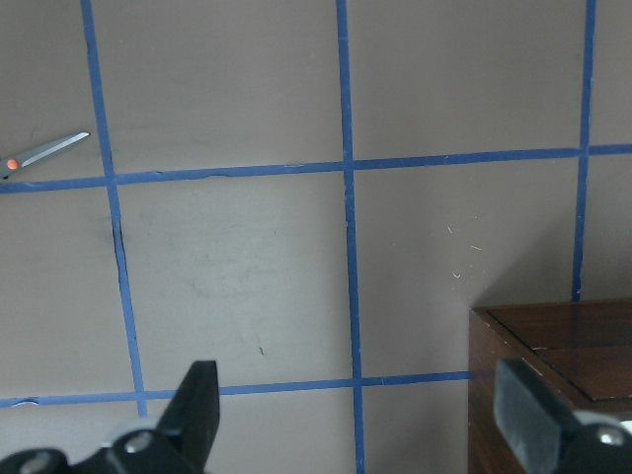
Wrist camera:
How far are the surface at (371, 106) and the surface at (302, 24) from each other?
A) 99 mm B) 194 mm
A) 99 mm

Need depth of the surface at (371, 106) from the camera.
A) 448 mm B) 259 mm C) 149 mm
A) 448 mm

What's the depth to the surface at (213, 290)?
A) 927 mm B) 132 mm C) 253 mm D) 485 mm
D) 485 mm

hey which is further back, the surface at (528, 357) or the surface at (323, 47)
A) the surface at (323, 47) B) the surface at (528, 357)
A) the surface at (323, 47)

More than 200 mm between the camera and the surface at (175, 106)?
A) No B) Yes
B) Yes

